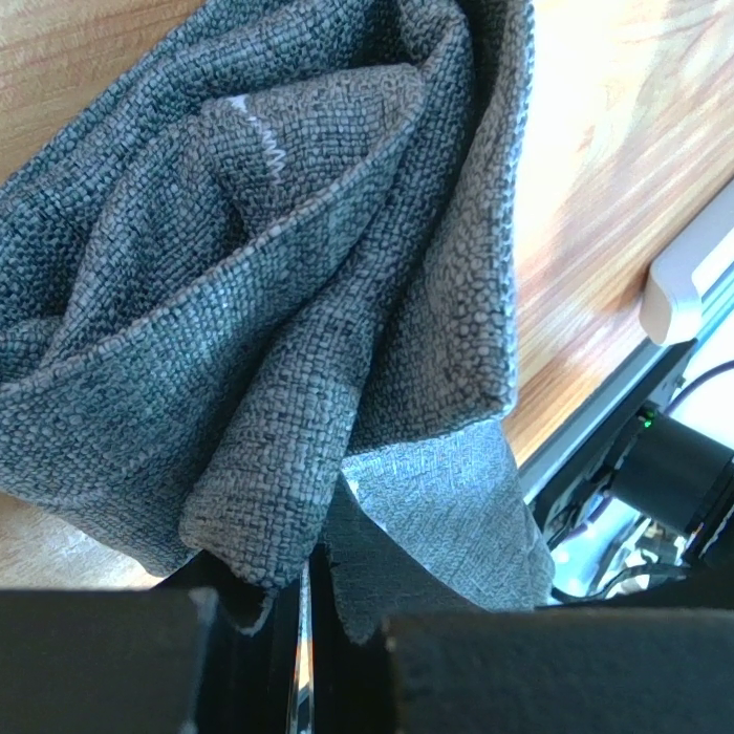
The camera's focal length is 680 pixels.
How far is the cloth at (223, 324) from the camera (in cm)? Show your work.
Real size ≈ 9.7 cm
Edges: (31, 500), (531, 45)
Size in the image = sqrt((531 - 31)^2 + (500 - 45)^2) = 676 px
Distance from the camera = focal length * real size / size in the image = 680 * 9.7 / 676 = 9.8 cm
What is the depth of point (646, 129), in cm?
23.0
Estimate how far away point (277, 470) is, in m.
0.093
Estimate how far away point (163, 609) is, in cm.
3.3
